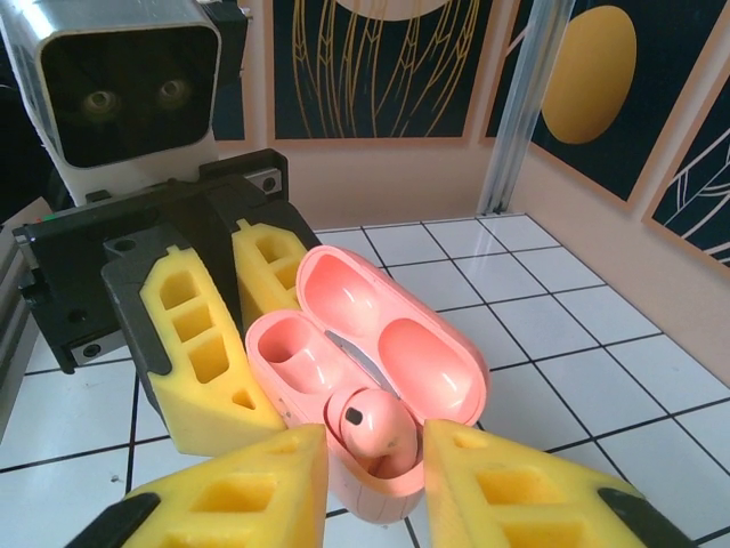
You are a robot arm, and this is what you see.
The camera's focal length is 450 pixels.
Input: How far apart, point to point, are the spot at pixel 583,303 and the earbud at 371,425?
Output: 22.6 inches
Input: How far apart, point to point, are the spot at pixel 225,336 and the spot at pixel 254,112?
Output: 22.2 inches
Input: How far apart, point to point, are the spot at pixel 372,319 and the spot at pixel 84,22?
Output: 3.5 inches
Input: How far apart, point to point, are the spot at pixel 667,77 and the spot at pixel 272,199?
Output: 21.8 inches
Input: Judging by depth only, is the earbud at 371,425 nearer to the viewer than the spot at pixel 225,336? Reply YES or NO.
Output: YES
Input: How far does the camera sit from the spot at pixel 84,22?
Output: 3.7 inches
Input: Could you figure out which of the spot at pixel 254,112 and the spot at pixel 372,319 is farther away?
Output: The spot at pixel 254,112
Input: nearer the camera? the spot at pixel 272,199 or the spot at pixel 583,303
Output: The spot at pixel 272,199
